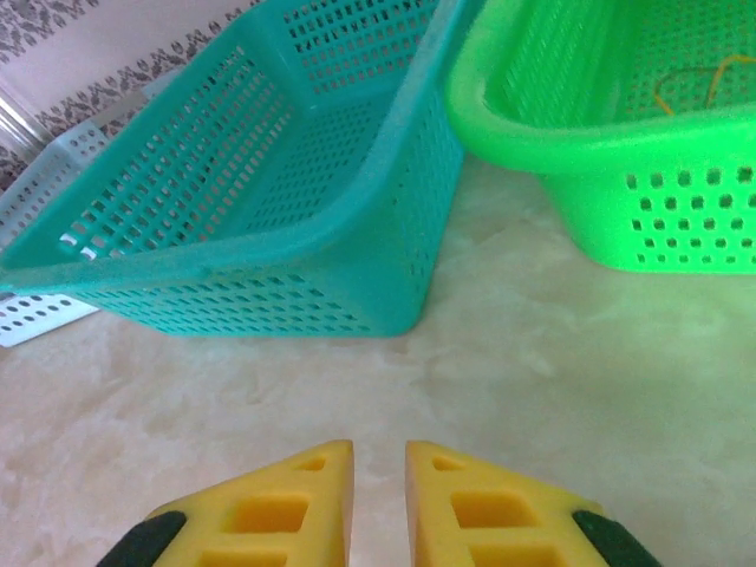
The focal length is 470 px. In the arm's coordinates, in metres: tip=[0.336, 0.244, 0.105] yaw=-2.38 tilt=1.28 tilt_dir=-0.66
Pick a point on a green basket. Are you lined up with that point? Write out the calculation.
Green basket: at (556, 130)
Going straight down, the gripper lands: below the picture
Offset right in the picture ~ 0.059 m
Offset up in the picture ~ 0.085 m
Picture right, in the arm's axes = (cos(yaw), sin(yaw)) = (cos(-2.38), sin(-2.38)) = (-0.724, -0.690)
Picture up, in the arm's axes = (-sin(yaw), cos(yaw)) = (0.690, -0.724)
Move = offset right * picture right + offset up * picture up = 0.059 * (-0.724, -0.690) + 0.085 * (0.690, -0.724) = (0.016, -0.102) m
New position = tip + move = (0.336, 0.244) + (0.016, -0.102) = (0.352, 0.142) m
Distance to move = sqrt(0.016**2 + (-0.102)**2) = 0.103 m
Lined up (within 0.02 m)? 0.103 >= 0.02, so no
